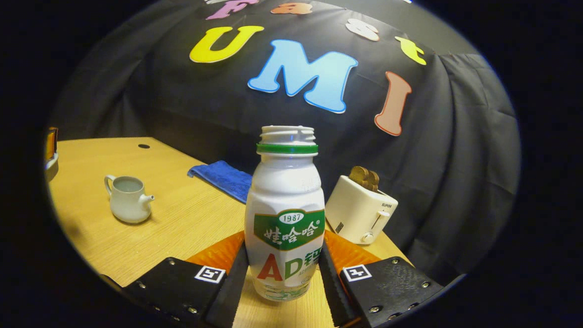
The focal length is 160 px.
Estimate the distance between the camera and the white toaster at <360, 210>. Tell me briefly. Around 0.334 m.
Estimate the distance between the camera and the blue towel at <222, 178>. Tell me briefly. Around 0.455 m.
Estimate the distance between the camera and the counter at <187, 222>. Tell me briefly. Around 0.238 m.
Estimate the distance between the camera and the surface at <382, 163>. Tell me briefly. Around 0.548 m.
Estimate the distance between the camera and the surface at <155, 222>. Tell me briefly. Around 0.189 m.
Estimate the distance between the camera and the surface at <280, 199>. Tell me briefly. Around 0.087 m.
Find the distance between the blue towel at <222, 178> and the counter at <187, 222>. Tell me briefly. Around 0.231 m.
